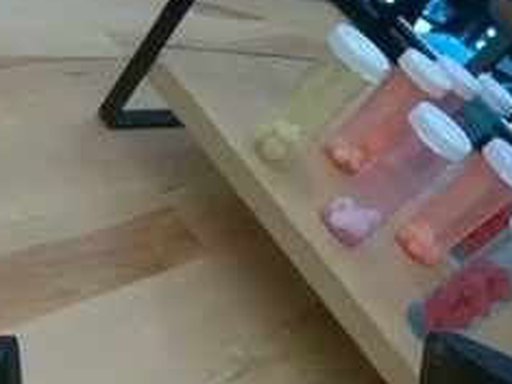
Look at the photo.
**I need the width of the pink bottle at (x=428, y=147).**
Something like 22 millimeters.

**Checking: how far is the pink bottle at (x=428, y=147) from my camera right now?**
Roughly 268 millimeters.

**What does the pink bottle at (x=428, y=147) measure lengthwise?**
It comes to about 64 millimeters.

